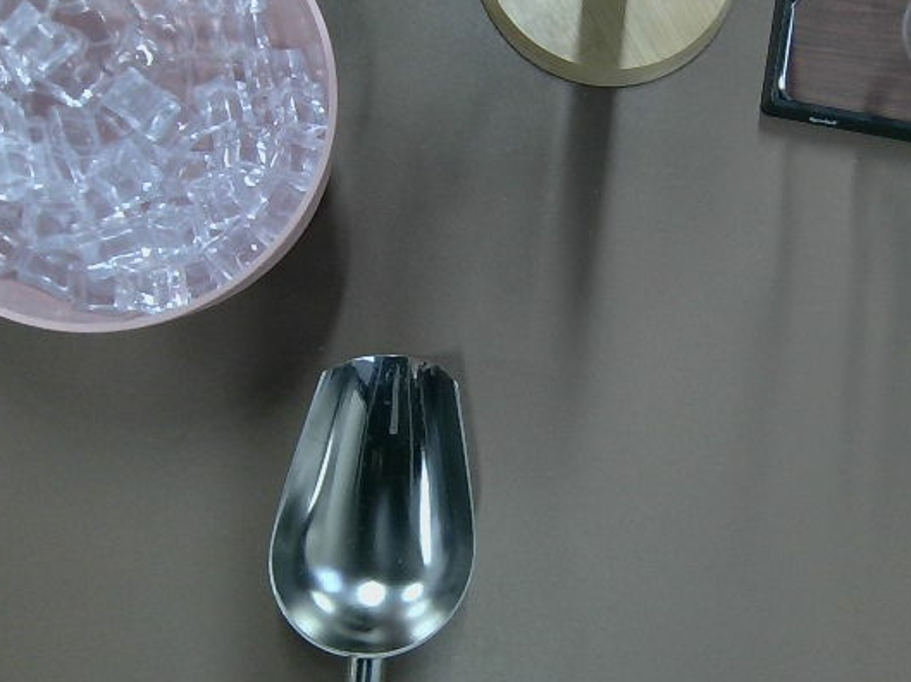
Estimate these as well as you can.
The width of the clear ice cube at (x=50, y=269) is 24 mm.
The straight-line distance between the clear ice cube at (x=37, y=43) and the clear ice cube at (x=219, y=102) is 81 mm.
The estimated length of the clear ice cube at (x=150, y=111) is 35 mm.
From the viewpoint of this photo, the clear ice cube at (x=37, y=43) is 363 mm away.
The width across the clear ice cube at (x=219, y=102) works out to 27 mm.
